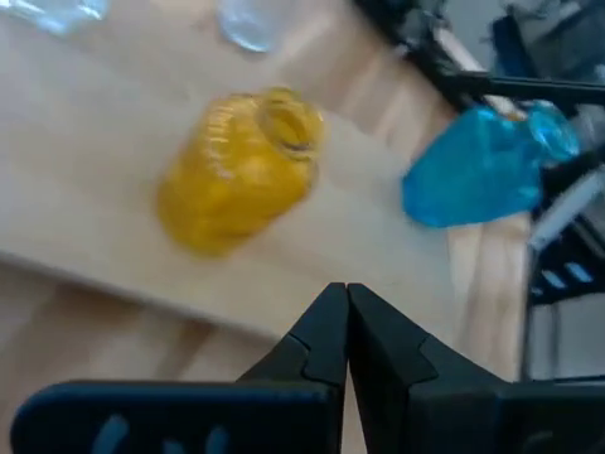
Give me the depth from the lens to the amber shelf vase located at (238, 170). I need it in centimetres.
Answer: 17.3 centimetres
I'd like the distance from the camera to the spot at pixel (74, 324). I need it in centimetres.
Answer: 22.8 centimetres
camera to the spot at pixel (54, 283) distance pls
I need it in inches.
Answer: 9.1 inches
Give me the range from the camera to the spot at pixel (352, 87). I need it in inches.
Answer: 18.4 inches
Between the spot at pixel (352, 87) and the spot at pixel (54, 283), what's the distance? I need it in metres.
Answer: 0.362 metres
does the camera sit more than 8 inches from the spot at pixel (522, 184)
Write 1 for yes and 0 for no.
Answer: 1
